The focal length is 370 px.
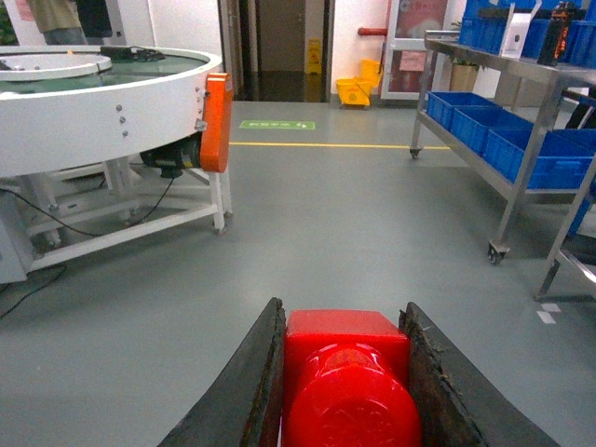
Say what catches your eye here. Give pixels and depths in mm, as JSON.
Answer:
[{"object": "red block", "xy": [346, 377], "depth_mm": 75}]

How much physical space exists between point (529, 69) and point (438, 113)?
1087mm

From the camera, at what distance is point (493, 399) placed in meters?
0.066

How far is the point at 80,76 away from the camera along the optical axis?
5.672ft

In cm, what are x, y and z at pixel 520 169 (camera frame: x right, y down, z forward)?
(97.1, -28.5, 165.3)

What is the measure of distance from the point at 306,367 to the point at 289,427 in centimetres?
1.2

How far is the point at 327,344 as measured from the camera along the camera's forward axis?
0.088 meters

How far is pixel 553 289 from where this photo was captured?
173.7cm

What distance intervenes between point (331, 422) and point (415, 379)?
0.024 metres

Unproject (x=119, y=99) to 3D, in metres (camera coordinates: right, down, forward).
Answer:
(-0.635, -0.467, 1.297)

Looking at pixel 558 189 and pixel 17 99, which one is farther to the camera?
pixel 558 189

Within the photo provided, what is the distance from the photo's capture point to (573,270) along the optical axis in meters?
1.431

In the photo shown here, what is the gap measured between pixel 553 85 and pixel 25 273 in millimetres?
2177

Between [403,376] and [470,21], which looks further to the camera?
[470,21]

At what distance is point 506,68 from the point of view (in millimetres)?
1775

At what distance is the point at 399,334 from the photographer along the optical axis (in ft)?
0.312

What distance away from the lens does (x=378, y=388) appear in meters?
0.074
